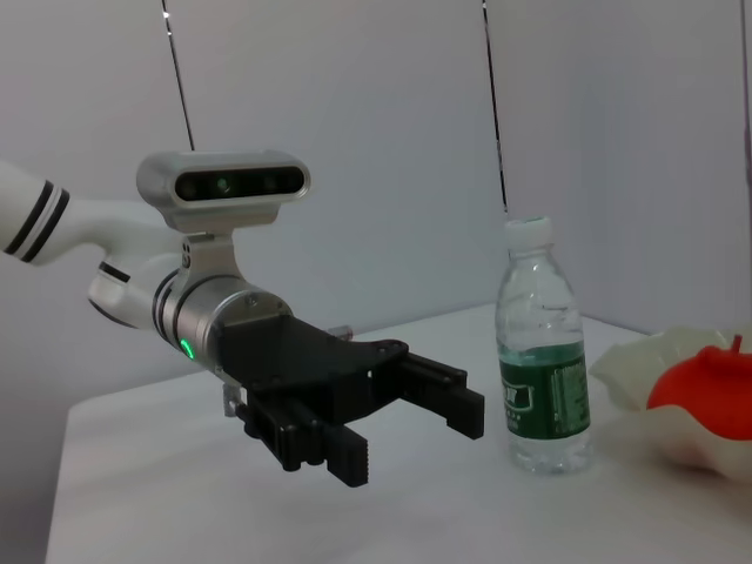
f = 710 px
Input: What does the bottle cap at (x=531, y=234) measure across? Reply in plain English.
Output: I'd say 2.9 cm.
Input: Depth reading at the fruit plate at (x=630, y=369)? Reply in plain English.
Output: 56.0 cm from the camera.
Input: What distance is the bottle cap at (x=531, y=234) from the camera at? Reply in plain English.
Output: Somewhere near 47.5 cm.
